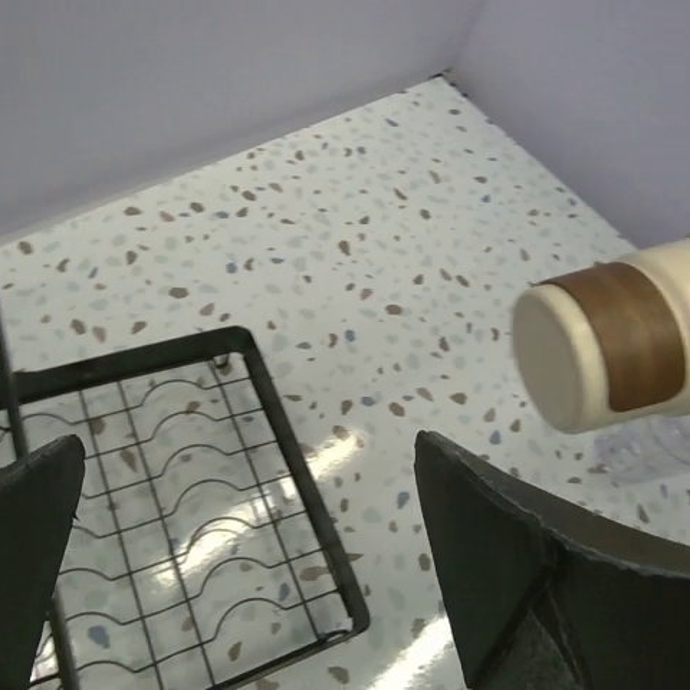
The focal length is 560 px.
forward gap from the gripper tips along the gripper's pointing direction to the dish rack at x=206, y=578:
3.6 inches
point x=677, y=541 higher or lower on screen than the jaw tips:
lower
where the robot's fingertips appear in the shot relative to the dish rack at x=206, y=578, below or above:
above
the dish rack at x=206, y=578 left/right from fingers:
left: 2.2 inches
